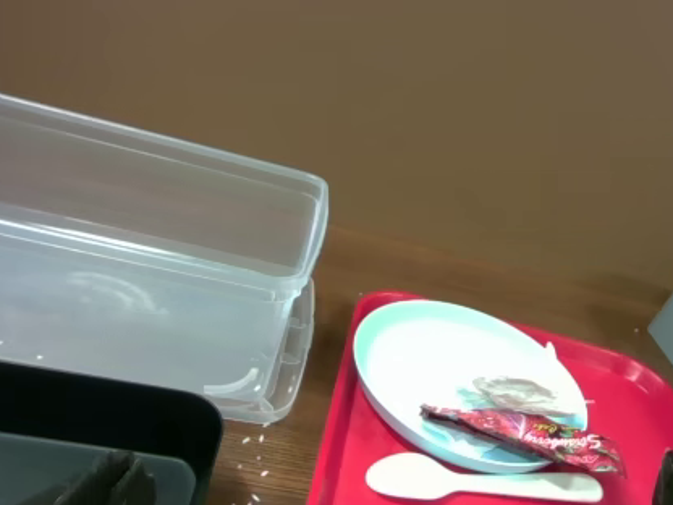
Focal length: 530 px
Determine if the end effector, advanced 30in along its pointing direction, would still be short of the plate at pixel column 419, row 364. no
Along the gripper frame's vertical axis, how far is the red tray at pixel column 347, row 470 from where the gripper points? down by 6.3in
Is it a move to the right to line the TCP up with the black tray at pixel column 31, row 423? no
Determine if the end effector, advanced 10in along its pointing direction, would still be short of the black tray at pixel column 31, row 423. no
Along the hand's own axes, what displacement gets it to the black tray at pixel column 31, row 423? left by 7.5in / down by 4.2in / forward by 5.5in
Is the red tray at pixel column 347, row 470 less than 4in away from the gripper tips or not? no
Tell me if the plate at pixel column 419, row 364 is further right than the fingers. yes
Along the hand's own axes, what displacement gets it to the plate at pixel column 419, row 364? right by 0.5in / down by 6.3in / forward by 10.9in
